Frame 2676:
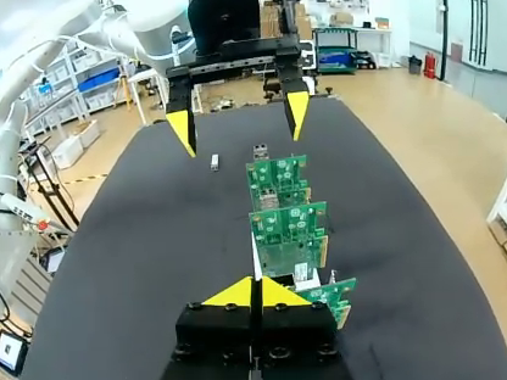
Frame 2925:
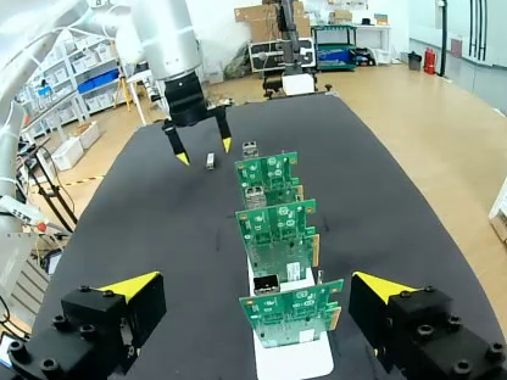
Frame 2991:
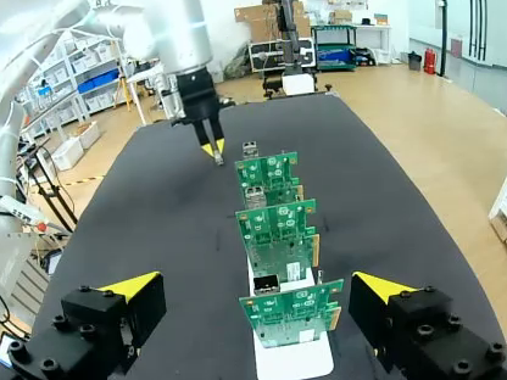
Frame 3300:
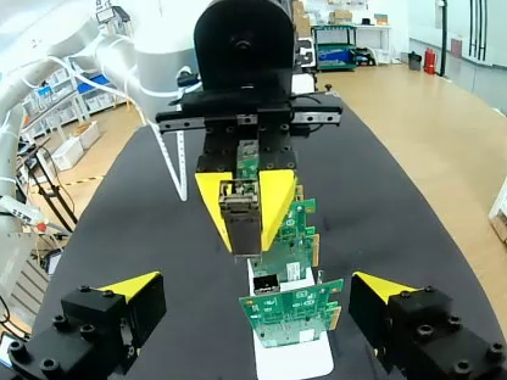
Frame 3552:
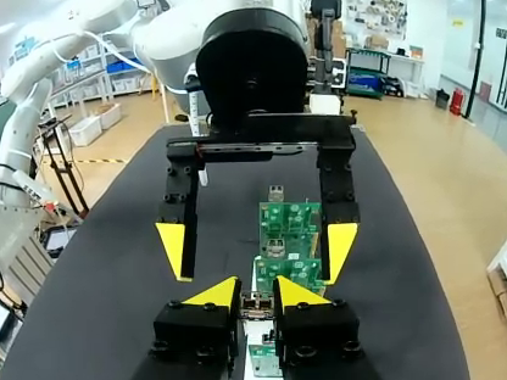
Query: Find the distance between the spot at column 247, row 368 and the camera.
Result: 24.8 centimeters
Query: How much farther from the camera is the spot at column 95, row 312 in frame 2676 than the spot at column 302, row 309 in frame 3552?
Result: 22.0 centimeters
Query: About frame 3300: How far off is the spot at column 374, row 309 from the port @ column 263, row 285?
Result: 7.8 centimeters
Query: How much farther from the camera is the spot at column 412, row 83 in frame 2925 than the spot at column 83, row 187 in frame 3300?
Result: 62.0 centimeters
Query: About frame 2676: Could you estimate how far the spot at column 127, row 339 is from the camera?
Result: 26.7 centimeters
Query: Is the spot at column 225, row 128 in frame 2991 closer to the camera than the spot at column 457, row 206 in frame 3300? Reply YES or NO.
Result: YES
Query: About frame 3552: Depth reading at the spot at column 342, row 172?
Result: 15.9 centimeters
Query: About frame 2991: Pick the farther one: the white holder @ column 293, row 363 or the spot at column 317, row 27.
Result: The spot at column 317, row 27
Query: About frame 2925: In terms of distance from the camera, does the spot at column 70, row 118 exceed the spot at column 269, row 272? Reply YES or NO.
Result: YES
